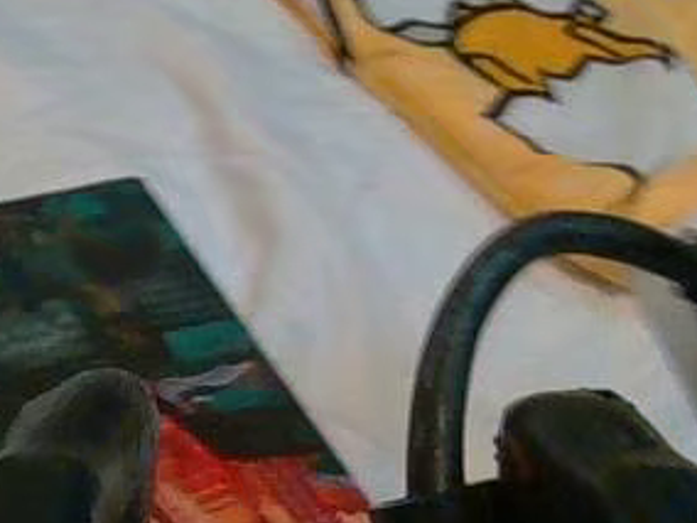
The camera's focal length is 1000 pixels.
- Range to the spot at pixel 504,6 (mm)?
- Approximately 507 millimetres.
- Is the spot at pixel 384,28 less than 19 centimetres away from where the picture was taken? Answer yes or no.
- No.
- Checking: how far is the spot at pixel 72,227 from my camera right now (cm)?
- That's 31.3 centimetres.
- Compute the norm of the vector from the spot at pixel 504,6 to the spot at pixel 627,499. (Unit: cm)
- ~45.6 centimetres
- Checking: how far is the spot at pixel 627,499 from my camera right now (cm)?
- The camera is 7.7 centimetres from the spot at pixel 627,499.
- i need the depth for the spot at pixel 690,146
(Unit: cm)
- The spot at pixel 690,146 sits about 43.6 centimetres away.
